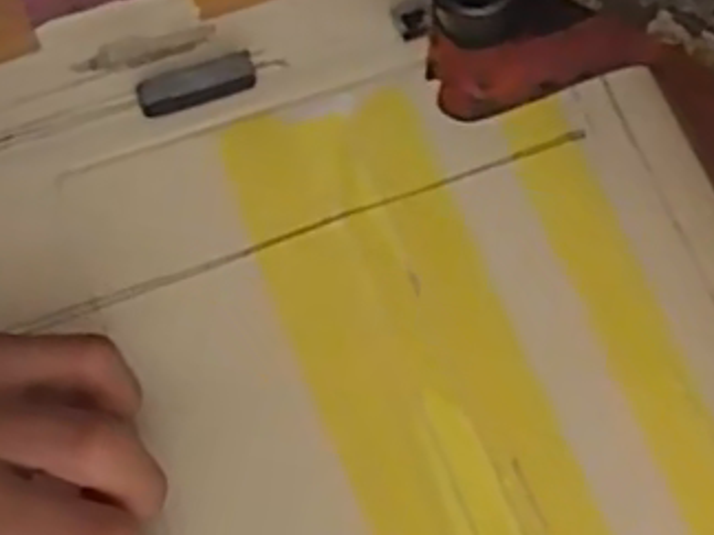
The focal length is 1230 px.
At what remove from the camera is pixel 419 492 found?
0.339m

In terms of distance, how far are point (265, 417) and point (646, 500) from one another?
10.9 centimetres

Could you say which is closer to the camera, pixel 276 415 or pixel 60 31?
pixel 276 415

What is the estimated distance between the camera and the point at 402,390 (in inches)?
13.77

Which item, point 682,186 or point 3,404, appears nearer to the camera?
point 3,404

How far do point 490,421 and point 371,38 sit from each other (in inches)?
5.09

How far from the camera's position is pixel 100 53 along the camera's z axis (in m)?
0.390

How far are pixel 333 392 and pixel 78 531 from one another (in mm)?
82

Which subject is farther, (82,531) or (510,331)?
(510,331)

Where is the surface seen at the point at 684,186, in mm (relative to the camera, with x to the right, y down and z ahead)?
(100, -25, 369)

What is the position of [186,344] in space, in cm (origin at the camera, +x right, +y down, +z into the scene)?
(-4.9, 2.2, 35.6)

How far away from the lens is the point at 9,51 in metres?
0.393

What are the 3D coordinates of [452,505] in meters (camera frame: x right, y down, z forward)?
(0.026, 0.065, 0.338)

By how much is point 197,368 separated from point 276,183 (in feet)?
0.200

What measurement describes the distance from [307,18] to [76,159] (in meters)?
0.085

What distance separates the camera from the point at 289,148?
37.7 cm

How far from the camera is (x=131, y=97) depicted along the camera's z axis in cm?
38.4

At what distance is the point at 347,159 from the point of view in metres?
0.375

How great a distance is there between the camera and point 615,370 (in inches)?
13.89

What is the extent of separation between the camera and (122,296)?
14.22 inches

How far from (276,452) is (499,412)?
0.207ft

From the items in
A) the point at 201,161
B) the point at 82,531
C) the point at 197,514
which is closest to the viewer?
the point at 82,531

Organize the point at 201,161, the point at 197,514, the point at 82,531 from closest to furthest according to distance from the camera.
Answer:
the point at 82,531
the point at 197,514
the point at 201,161
